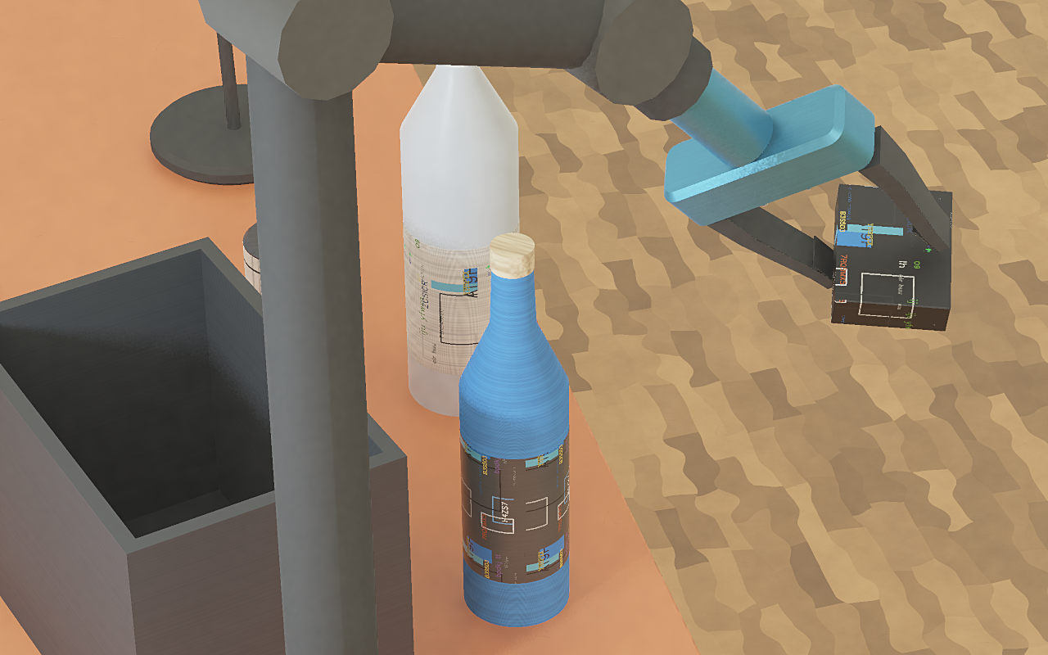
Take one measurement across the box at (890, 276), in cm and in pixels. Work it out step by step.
Real size: about 8.1 cm
Edges: (887, 327), (896, 205)
Size in the image = sqrt((896 - 887)^2 + (327 - 205)^2) = 122 px
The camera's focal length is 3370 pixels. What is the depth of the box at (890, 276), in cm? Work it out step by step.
Depth = focal length * real size / size in the image = 3370 * 8.1 / 122 = 223.7 cm
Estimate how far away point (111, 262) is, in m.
2.776
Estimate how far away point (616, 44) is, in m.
1.933
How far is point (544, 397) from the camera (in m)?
2.289
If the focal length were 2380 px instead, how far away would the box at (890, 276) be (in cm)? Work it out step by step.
Depth = focal length * real size / size in the image = 2380 * 8.1 / 122 = 158.0 cm
